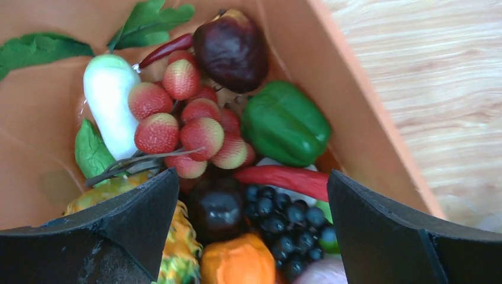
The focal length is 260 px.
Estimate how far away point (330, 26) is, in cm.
17.1
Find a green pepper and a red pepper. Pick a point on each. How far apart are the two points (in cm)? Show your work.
Green pepper: at (285, 124), depth ≈ 24.1 cm
Red pepper: at (305, 181), depth ≈ 24.2 cm
Difference across the image ≈ 5.8 cm
Depth difference = 24.2 - 24.1 = 0.1 cm
Total distance = √(difference across the image² + depth difference²) = √(5.8² + 0.1²) = 5.8 cm
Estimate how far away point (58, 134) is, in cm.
26.7
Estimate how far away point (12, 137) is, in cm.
22.1
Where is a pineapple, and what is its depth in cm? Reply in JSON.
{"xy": [182, 251], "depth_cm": 18.7}
